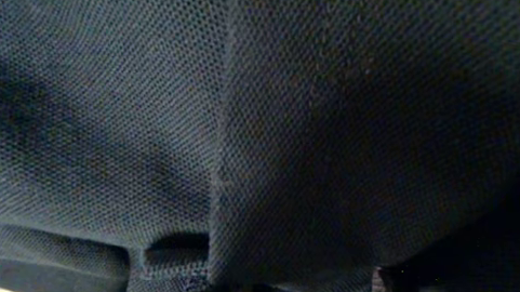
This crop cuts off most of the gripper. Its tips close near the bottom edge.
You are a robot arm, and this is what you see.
Tell me how the hand must move, in its own frame, to be at the garment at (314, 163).
A. 0 centimeters to the right, 4 centimeters down, 0 centimeters back
B. 0 centimeters to the right, 4 centimeters up, 0 centimeters back
B. 0 centimeters to the right, 4 centimeters up, 0 centimeters back
